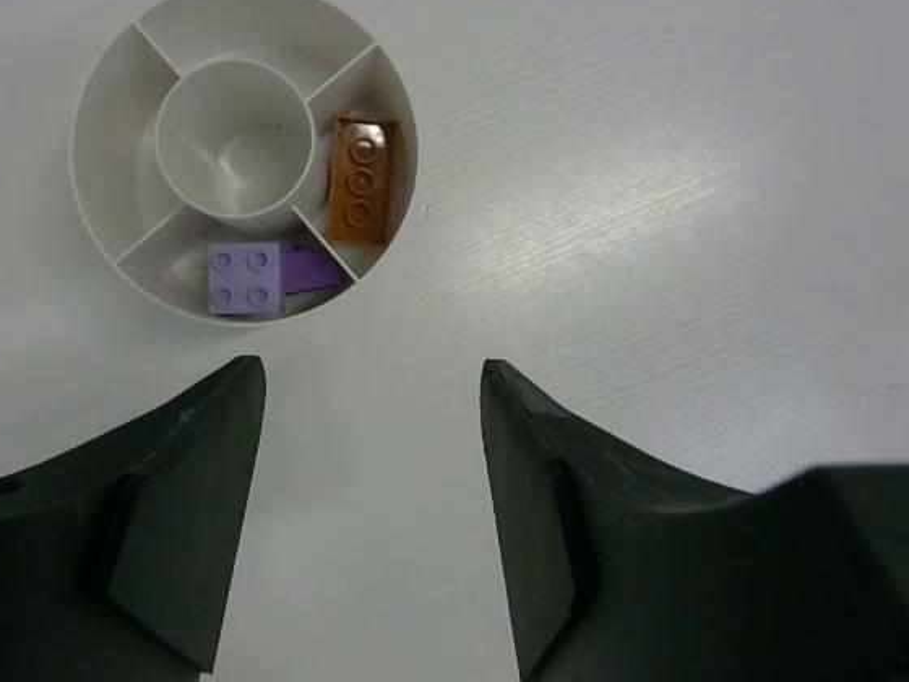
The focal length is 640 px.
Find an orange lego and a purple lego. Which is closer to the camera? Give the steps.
Orange lego: pixel (362, 153), depth ≈ 31.6 cm
Purple lego: pixel (244, 268), depth ≈ 28.1 cm
Comparison: 28.1 < 31.6
Answer: purple lego
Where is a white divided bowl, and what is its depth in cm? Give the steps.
Location: (211, 104)
Opposite edges: (122, 275), (364, 32)
Apparent span = sqrt((364 - 122)^2 + (275 - 32)^2) = 343 px
Real span ≈ 14.8 cm
Distance = focal length * real span / apparent span = 640 * 14.8 / 343 = 27.6 cm
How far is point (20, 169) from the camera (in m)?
0.350
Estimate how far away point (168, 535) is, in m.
0.091
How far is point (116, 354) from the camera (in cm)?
35.3
